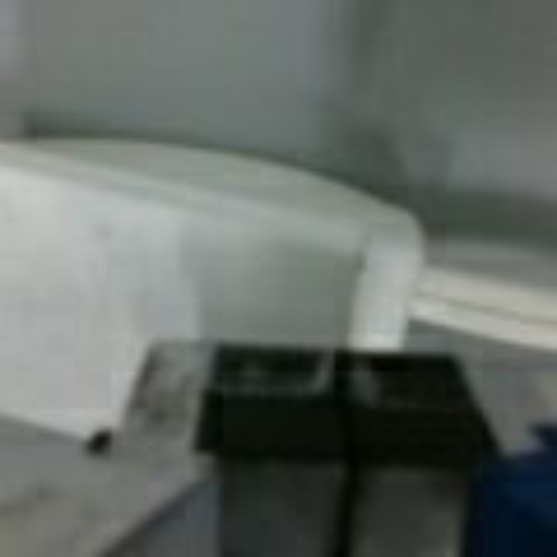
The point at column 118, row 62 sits 3 inches from the camera.
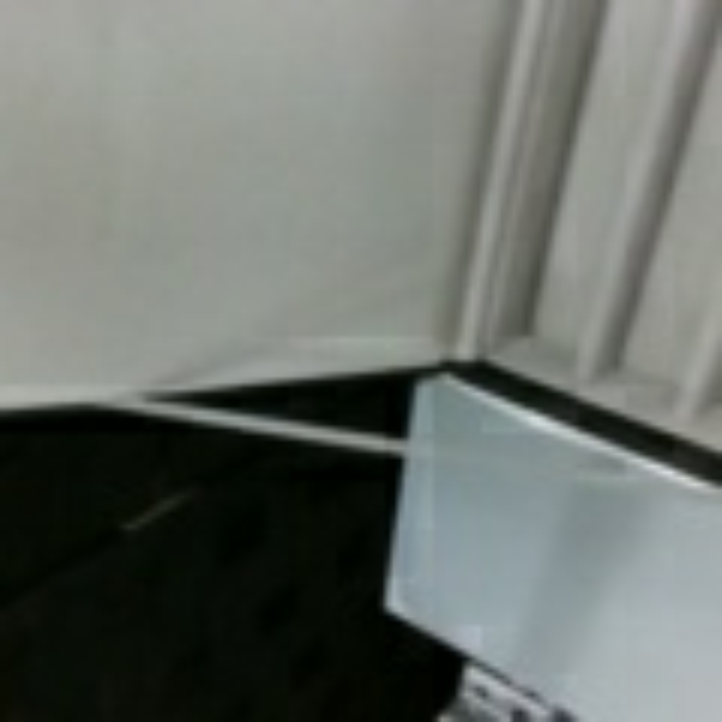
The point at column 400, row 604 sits 17 inches from the camera.
